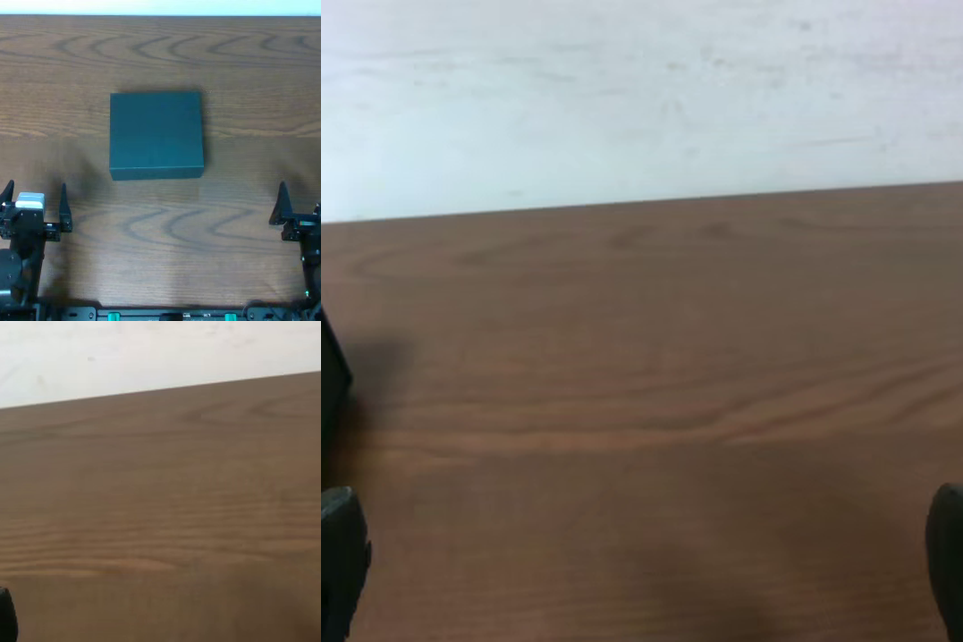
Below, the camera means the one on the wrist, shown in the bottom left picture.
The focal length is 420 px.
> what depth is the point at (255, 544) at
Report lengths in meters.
Its depth is about 0.332 m.
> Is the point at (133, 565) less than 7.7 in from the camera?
No
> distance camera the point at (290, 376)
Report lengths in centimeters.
The depth is 57.5 cm.
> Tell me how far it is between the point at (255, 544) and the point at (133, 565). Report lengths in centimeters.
Roughly 9.9 cm.
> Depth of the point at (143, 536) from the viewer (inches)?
Approximately 14.3 in.
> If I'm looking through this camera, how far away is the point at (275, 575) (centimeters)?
30.4 cm, roughly.
